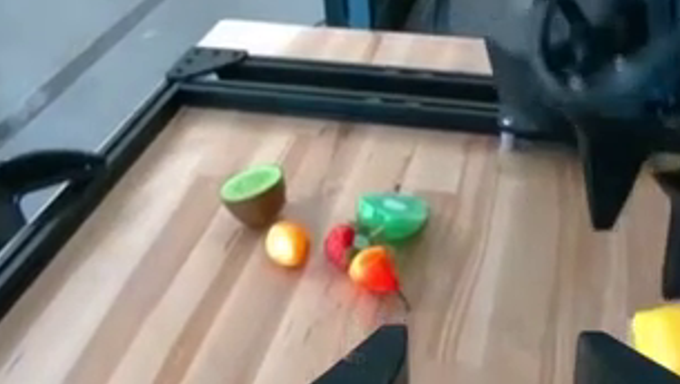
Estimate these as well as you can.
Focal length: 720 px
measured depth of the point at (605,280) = 48 centimetres
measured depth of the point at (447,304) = 48 centimetres
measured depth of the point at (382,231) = 51 centimetres
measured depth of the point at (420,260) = 51 centimetres
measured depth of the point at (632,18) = 27 centimetres
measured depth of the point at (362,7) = 174 centimetres
